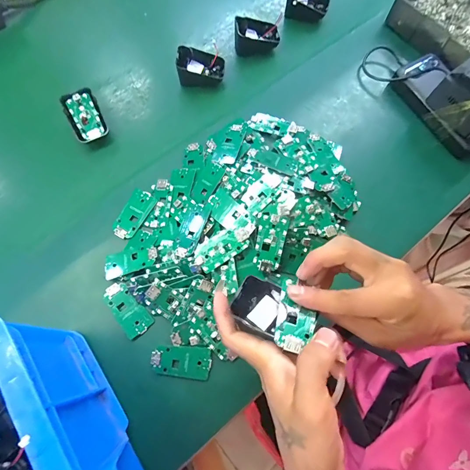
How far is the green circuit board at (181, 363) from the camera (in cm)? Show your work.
Endpoints: (150, 356), (211, 365)
Physical size ≈ 6.7 cm
Apparent size = sqrt((211 - 150)^2 + (365 - 356)^2) = 62 px
Focal length ≈ 310 px
Depth = focal length * physical size / apparent size = 310 * 6.7 / 62 = 33.5 cm
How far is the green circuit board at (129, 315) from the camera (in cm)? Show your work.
Endpoints: (112, 283), (144, 333)
Physical size ≈ 6.7 cm
Apparent size = sqrt((144 - 112)^2 + (333 - 283)^2) = 59 px
Depth = focal length * physical size / apparent size = 310 * 6.7 / 59 = 35.2 cm
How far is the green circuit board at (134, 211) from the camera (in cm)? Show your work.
Endpoints: (148, 192), (118, 237)
Physical size ≈ 6.7 cm
Apparent size = sqrt((148 - 118)^2 + (237 - 192)^2) = 54 px
Depth = focal length * physical size / apparent size = 310 * 6.7 / 54 = 38.5 cm
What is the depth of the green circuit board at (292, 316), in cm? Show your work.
Endpoints: (292, 281), (282, 349)
Physical size ≈ 5.6 cm
Apparent size = sqrt((292 - 282)^2 + (349 - 281)^2) = 69 px
Depth = focal length * physical size / apparent size = 310 * 5.6 / 69 = 25.2 cm
